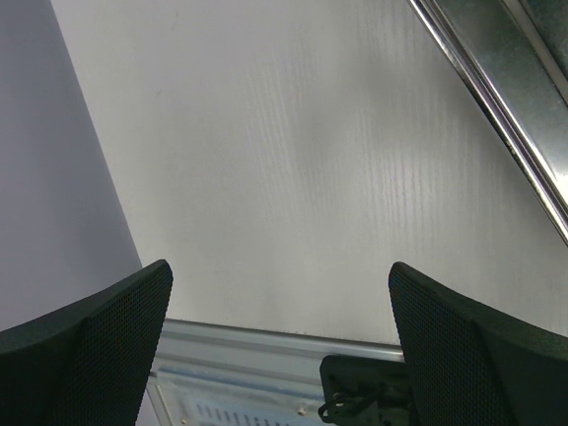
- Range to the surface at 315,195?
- ~0.256 meters.
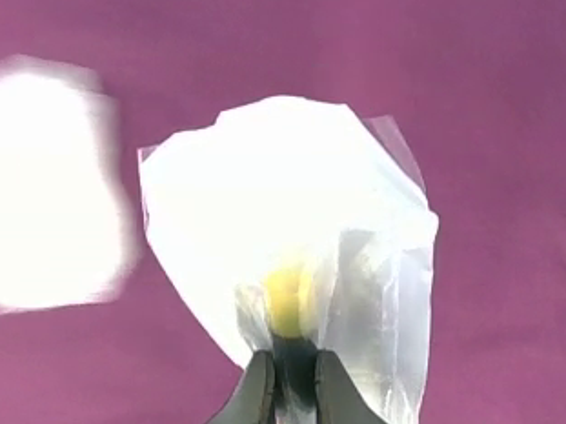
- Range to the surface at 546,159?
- ~0.251 meters.
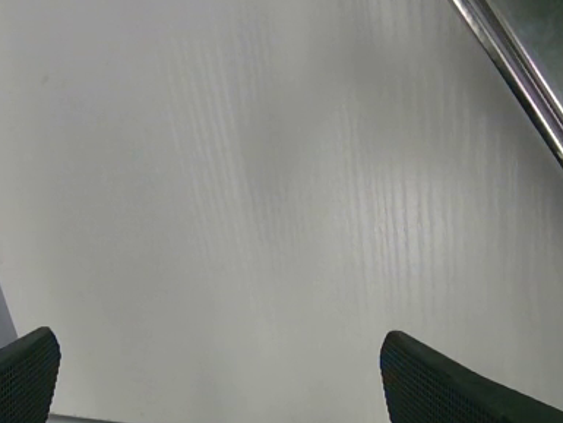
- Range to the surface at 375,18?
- ~0.217 meters.
